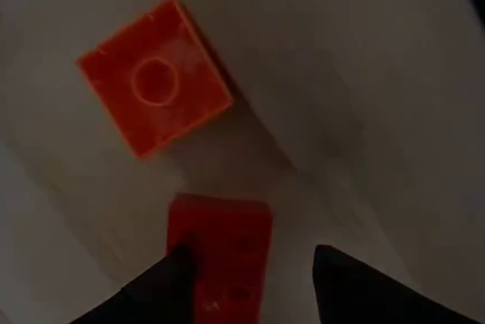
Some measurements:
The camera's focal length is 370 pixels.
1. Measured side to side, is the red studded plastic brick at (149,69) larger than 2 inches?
Nope
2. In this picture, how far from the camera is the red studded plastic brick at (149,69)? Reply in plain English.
It's about 3.8 inches away.
